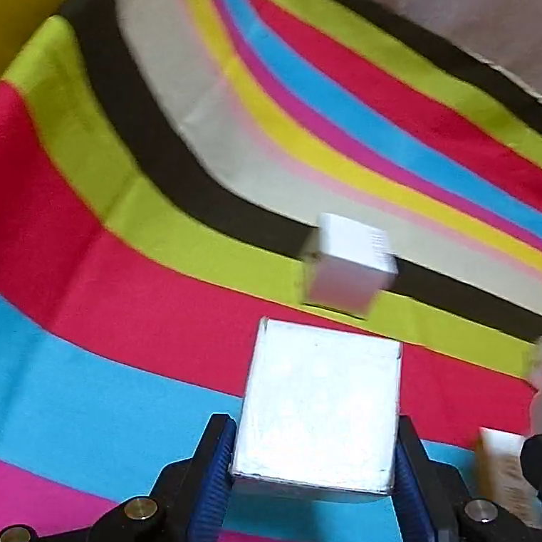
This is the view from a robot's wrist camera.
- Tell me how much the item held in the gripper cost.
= Can't tell from the photo.
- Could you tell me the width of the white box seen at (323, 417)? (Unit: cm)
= 3.9
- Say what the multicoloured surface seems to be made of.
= It seems to be made of woven fabric.
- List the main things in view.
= Gripper fingers, white boxes, striped cloth
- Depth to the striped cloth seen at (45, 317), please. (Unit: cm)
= 17.5
